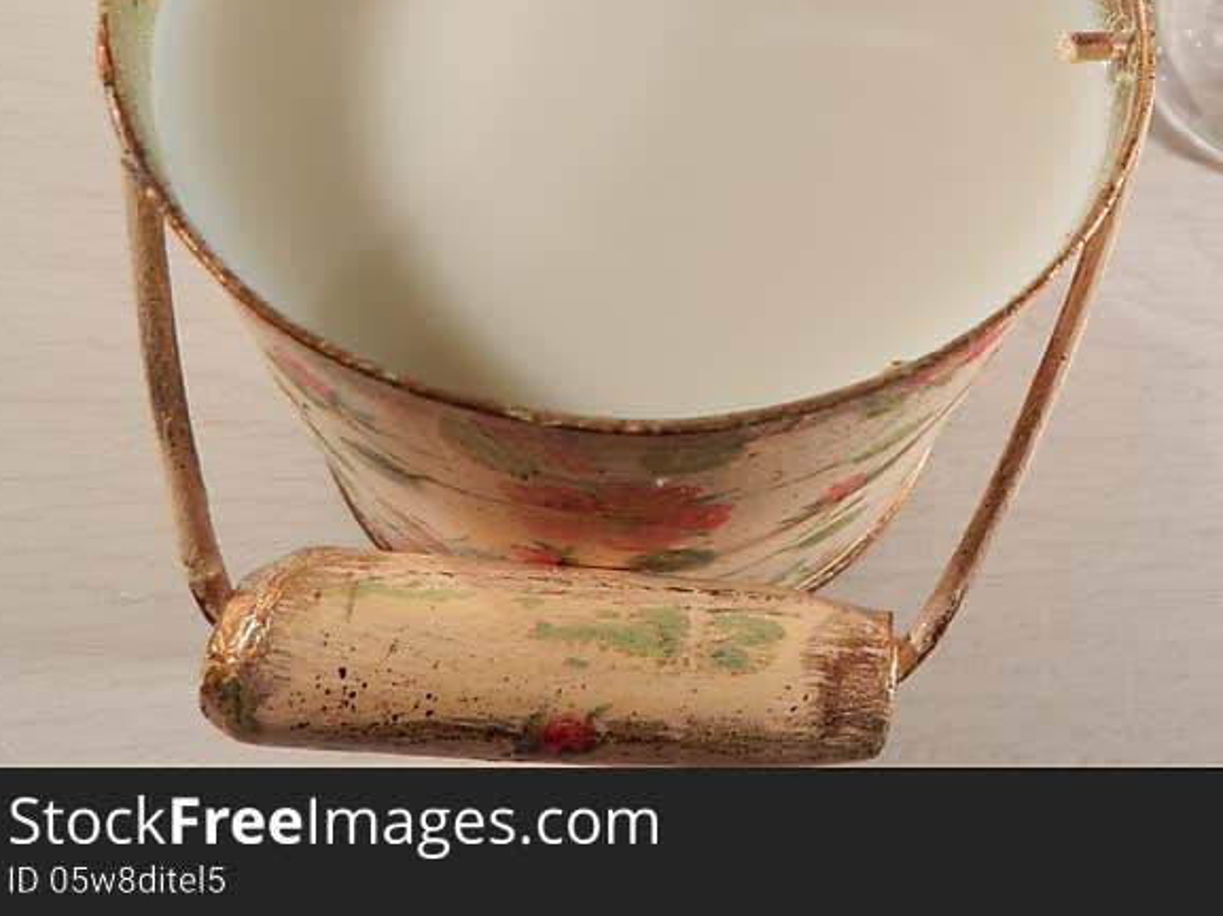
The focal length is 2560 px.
Which of the two, the bucket handle at pixel (768, 732) or the spot at pixel (94, 232), is further from the camera?

The spot at pixel (94, 232).

I want to know how far the bamboo handle grip at pixel (543, 664) is from the camera. Use inches.

Around 12.5 inches.

What is the distance between the spot at pixel (94, 232) and the bucket handle at pixel (768, 732), measured point to point? Use inches.

Around 6.5 inches.

How far is the bamboo handle grip at pixel (543, 664) to the white milk at pixel (628, 68)? Use inches.

Around 3.5 inches.

How far does the white milk at pixel (628, 68) lie from the point of view of this shot? Use inches.

Around 14.3 inches.

